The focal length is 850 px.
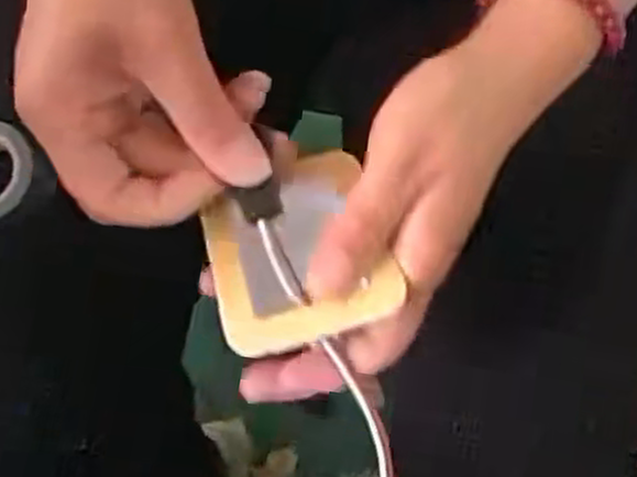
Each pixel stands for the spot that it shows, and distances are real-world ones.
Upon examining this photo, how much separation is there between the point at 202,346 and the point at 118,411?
100mm

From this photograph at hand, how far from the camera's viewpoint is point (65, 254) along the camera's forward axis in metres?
0.84

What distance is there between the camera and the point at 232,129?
0.30 m

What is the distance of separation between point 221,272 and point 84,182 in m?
0.06

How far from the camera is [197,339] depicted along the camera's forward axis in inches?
33.50

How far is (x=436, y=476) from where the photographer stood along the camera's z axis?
2.588ft

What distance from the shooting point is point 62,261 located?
2.761 feet

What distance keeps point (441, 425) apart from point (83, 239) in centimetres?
39.4

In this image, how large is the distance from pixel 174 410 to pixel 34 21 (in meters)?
0.62

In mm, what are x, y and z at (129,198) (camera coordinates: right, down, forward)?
(-65, -14, 297)

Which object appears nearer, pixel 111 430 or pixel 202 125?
pixel 202 125

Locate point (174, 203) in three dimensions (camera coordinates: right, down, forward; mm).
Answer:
(-50, -12, 302)

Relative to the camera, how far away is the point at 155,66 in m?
0.29

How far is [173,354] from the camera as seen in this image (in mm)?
878

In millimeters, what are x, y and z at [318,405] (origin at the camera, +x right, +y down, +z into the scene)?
(0, 160, 821)

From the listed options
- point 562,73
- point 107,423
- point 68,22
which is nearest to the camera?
point 68,22

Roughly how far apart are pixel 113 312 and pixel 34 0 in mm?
594

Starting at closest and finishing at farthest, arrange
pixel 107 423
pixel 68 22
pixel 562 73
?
pixel 68 22 < pixel 562 73 < pixel 107 423

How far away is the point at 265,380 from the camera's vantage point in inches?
12.58

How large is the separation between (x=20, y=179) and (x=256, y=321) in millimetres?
151

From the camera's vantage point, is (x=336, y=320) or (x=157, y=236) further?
(x=157, y=236)

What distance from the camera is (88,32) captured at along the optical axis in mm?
288

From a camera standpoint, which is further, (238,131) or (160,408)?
(160,408)
